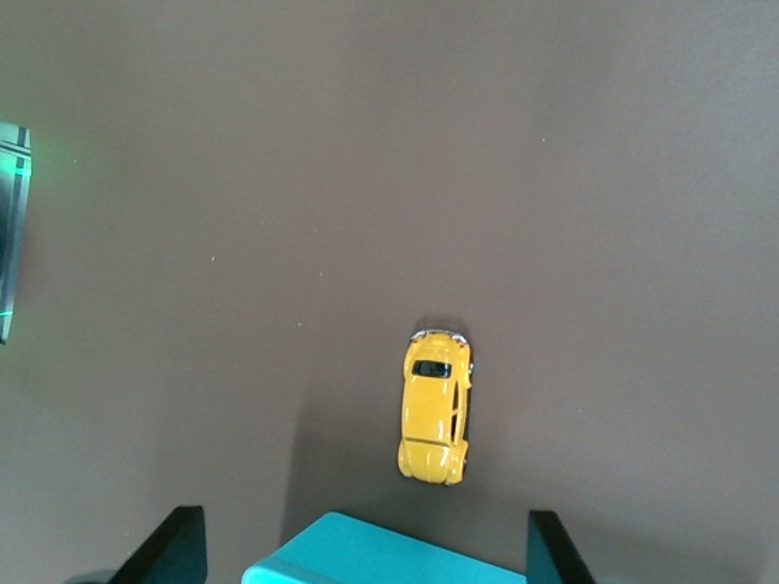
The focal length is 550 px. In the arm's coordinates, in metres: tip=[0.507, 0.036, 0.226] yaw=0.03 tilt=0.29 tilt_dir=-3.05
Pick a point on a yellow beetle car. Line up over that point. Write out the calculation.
Yellow beetle car: pixel (437, 362)
Spot straight below the gripper: (484, 365)
Error right in the image: about -0.028 m
Error up in the image: about 0.006 m
Image right, in the arm's axes = (cos(yaw), sin(yaw)) = (cos(0.03), sin(0.03)) = (1.000, 0.030)
Image up, in the arm's axes = (-sin(yaw), cos(yaw)) = (-0.030, 1.000)
Move = error right * image right + error up * image up = -0.028 * (1.000, 0.030) + 0.006 * (-0.030, 1.000) = (-0.028, 0.005) m
New position = tip + move = (0.507, 0.036) + (-0.028, 0.005) = (0.479, 0.041) m
Length of the move = sqrt((-0.028)^2 + 0.005^2) = 0.028 m
Lined up already (within 0.02 m)? 0.028 >= 0.02, so no
